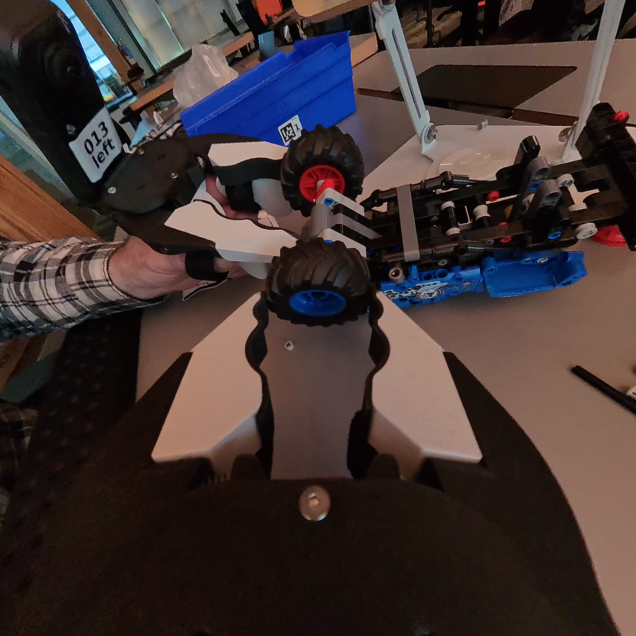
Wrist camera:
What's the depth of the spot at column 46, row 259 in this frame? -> 28.3 centimeters.
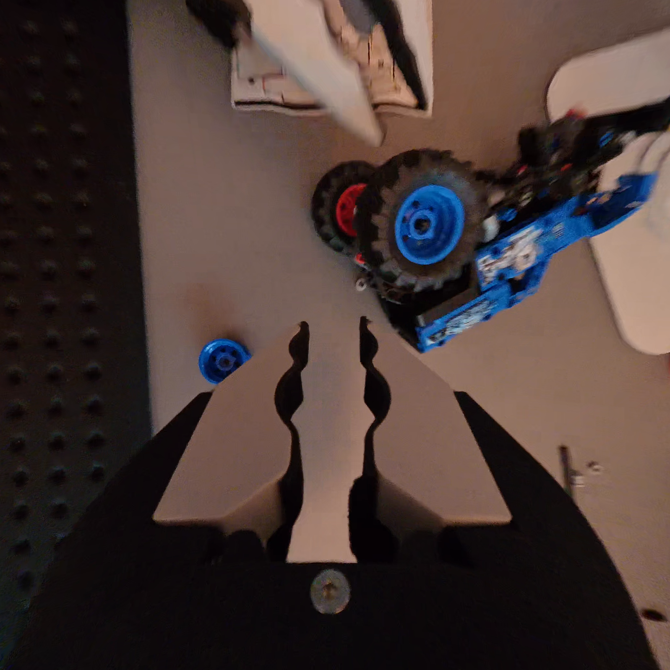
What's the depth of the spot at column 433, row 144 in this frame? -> 25.8 centimeters.
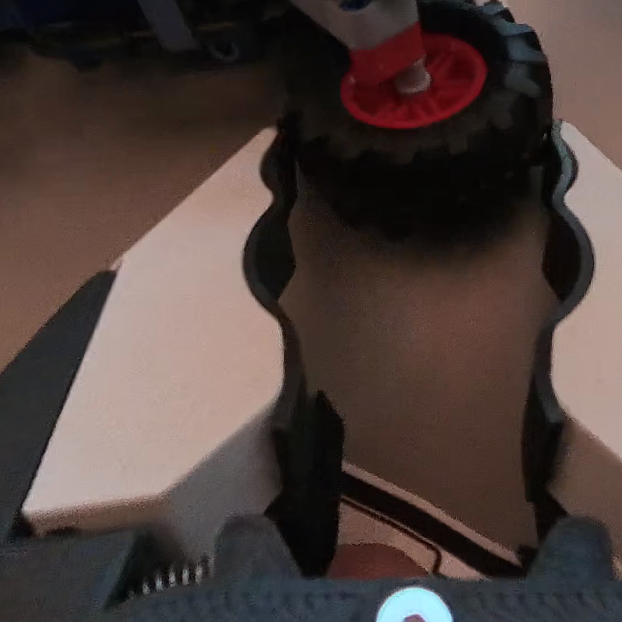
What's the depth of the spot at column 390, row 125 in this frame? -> 11.3 centimeters.
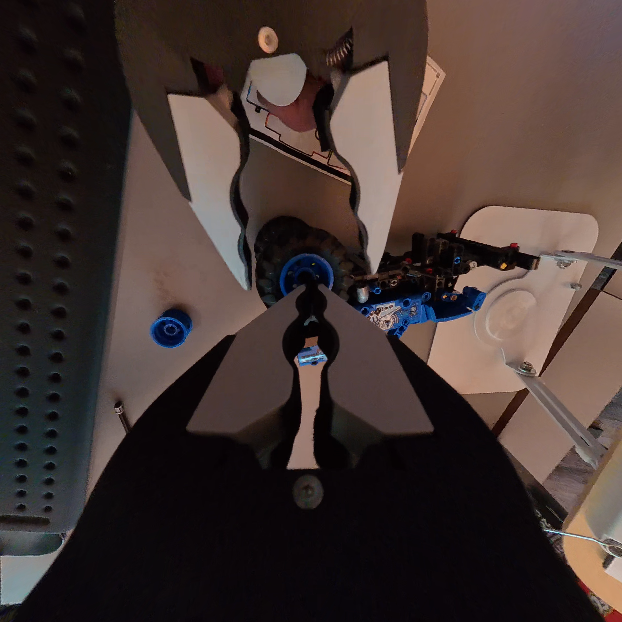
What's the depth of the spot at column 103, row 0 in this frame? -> 15.6 centimeters.
